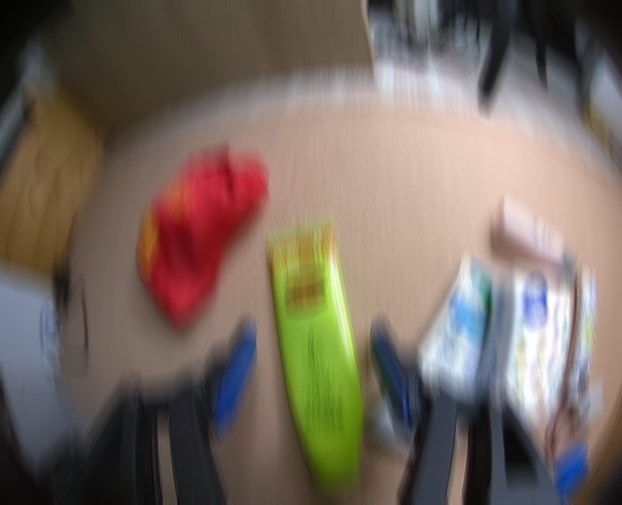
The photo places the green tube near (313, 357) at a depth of 12.7cm.
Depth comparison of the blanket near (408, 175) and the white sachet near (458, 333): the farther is the blanket.
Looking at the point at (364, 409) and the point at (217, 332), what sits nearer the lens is the point at (364, 409).
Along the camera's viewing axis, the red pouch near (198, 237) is 15.0cm out.
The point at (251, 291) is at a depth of 17.2cm.
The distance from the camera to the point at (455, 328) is 11.9cm.
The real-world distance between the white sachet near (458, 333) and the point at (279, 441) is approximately 13.9cm.
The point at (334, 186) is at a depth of 17.2cm.
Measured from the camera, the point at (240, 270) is 18.0cm away.
